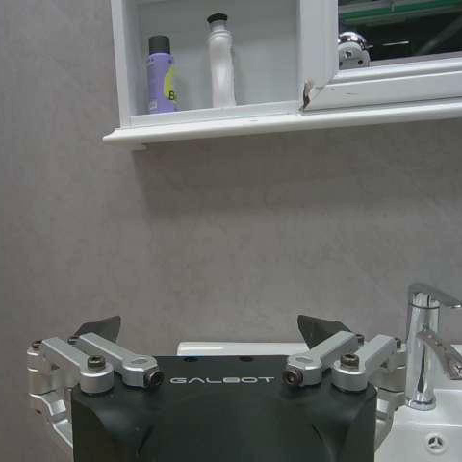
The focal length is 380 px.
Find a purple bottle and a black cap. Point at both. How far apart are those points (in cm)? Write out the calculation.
Purple bottle: at (164, 98), depth ≈ 59.5 cm
Black cap: at (157, 42), depth ≈ 58.5 cm
Offset in the image plane ≈ 8.5 cm
Depth offset = 59.5 − 58.5 = 1.0 cm
Total distance = √(offset in the image plane² + depth offset²) = √(8.5² + 1.0²) = 8.6 cm
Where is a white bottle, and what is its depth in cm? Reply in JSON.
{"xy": [219, 40], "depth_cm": 58.4}
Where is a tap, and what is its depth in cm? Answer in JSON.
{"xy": [426, 348], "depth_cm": 55.5}
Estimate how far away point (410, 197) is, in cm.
61.3
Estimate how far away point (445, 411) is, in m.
0.56
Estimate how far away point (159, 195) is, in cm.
69.2
